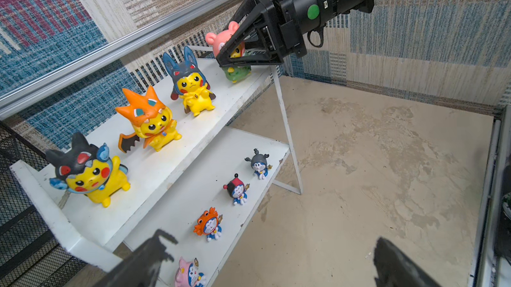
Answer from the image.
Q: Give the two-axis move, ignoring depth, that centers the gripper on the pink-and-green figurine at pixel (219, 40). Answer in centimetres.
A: left 5.9 cm, up 5.9 cm
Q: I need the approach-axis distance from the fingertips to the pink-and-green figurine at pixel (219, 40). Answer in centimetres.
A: 22.2 cm
